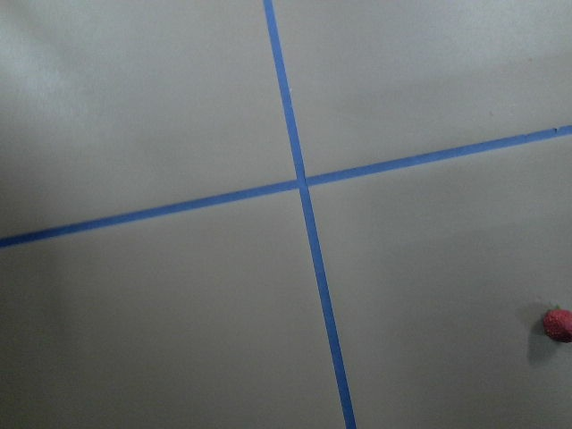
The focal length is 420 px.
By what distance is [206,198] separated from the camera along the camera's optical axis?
440 millimetres

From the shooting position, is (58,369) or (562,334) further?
(58,369)

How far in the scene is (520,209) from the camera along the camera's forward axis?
420 mm

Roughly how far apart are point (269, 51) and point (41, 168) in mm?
280

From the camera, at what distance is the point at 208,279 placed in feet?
1.41

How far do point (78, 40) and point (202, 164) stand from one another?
20.6 centimetres

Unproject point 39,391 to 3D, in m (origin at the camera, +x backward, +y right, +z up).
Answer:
(-0.428, -0.255, -0.181)

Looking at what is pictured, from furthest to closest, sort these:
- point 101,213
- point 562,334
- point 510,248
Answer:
point 101,213, point 510,248, point 562,334

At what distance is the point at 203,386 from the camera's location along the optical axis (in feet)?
1.38

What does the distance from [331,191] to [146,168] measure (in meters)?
0.20

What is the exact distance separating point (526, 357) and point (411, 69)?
1.032ft

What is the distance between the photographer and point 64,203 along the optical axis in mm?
448

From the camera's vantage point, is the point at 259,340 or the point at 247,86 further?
the point at 247,86

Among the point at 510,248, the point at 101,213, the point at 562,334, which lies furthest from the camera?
the point at 101,213

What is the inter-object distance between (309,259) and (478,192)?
185mm

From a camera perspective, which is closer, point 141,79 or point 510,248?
point 510,248

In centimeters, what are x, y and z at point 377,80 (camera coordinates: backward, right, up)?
(-44.3, 9.7, 14.5)

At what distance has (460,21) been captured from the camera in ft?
1.46

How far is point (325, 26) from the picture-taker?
453mm

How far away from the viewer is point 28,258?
0.44 meters

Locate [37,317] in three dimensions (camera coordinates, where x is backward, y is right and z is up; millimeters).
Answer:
(-436, -262, -106)

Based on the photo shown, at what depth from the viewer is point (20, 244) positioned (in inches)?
17.56

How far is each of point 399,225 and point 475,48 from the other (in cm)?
20.7
